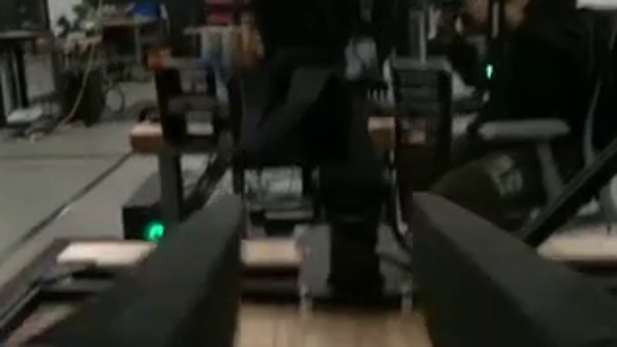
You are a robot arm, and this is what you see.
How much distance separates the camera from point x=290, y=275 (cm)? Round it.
77

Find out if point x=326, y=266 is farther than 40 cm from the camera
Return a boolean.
True

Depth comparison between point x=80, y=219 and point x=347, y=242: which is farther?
point x=80, y=219

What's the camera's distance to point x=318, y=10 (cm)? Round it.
37

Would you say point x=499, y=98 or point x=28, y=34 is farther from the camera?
point x=28, y=34

